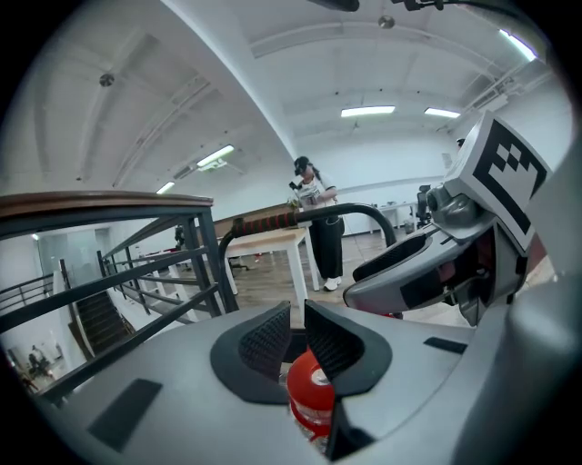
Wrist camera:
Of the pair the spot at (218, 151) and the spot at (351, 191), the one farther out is the spot at (351, 191).
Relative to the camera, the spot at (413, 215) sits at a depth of 299cm.
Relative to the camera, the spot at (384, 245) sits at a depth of 260cm.
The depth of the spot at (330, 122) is 327cm.
